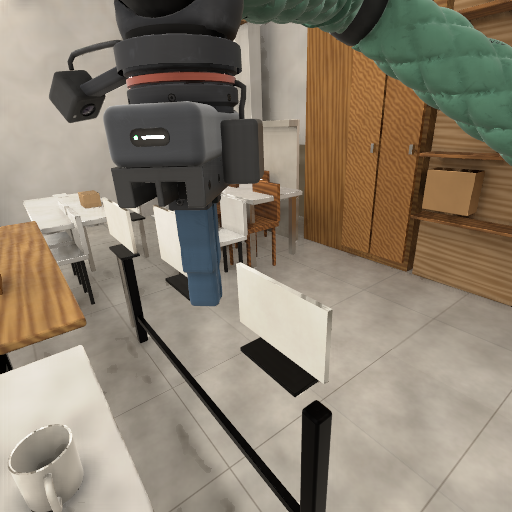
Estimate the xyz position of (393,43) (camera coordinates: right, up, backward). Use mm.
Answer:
(208, 321, -491)

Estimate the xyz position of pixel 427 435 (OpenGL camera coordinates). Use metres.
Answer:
(0.803, -0.841, -1.521)

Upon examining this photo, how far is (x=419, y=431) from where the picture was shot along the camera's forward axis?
1.542 metres

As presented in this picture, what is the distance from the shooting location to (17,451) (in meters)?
0.530

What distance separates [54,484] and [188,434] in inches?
46.29

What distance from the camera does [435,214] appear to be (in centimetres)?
272.9

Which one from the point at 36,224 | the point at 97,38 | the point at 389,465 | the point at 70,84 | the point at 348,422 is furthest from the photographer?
the point at 97,38

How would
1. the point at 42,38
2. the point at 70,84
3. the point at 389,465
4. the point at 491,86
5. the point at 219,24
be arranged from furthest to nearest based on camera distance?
the point at 42,38
the point at 389,465
the point at 491,86
the point at 70,84
the point at 219,24

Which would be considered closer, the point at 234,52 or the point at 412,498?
the point at 234,52

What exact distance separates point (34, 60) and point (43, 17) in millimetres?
528

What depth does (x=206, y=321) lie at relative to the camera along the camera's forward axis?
2483 mm

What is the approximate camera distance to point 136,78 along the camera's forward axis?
167 mm

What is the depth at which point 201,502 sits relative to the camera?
1.286 m

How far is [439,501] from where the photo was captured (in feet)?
4.126

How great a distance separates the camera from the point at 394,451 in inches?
57.24

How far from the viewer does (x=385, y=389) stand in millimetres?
1790

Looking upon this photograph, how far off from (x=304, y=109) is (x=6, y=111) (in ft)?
12.487

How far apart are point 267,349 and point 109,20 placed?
5390 mm

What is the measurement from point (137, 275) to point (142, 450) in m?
2.059

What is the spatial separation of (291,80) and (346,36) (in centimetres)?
435.5

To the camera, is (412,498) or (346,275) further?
(346,275)

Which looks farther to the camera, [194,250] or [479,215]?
[479,215]

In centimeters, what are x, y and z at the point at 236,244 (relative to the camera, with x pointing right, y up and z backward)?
(-23.5, 13.8, -390.6)
